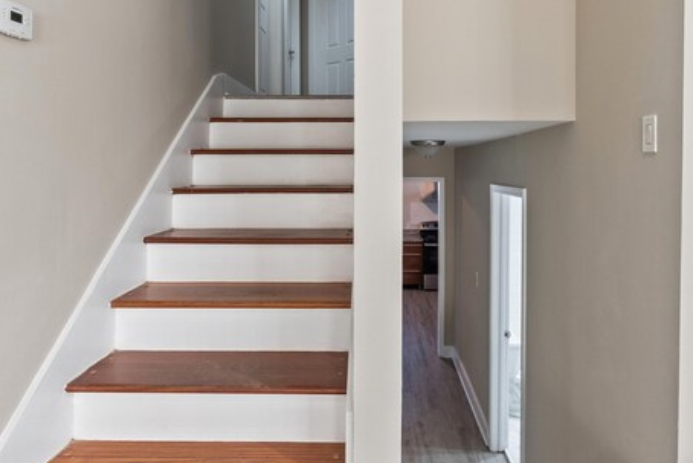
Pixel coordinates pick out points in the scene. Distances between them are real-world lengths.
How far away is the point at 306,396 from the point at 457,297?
4.31 metres

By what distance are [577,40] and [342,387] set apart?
1.63 meters

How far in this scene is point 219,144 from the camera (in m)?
3.53

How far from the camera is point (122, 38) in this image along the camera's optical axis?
2.41 m

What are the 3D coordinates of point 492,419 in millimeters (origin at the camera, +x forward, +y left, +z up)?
(4431, -993, -1278)

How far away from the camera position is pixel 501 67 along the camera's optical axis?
101 inches

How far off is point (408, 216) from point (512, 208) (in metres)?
6.08

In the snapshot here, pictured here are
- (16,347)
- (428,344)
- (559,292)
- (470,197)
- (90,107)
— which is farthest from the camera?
(428,344)

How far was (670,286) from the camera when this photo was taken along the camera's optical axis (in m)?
1.82

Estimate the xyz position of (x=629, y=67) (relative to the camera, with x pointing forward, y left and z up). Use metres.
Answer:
(2.07, -0.90, 0.52)

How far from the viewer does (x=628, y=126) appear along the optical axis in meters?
2.10

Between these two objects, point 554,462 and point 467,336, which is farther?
point 467,336

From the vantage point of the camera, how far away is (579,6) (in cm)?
252

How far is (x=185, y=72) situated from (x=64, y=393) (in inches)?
71.0

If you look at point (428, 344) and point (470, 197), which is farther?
point (428, 344)

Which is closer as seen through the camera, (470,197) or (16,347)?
(16,347)

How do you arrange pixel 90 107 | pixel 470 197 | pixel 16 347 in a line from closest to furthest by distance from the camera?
pixel 16 347 → pixel 90 107 → pixel 470 197

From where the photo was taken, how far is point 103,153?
2230 millimetres

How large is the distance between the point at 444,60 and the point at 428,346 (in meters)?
4.79

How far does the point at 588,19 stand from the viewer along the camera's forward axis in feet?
7.97

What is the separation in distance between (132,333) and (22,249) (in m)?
0.61

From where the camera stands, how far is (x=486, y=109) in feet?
8.51

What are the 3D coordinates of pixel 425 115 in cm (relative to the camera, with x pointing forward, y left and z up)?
(261, -31, 46)
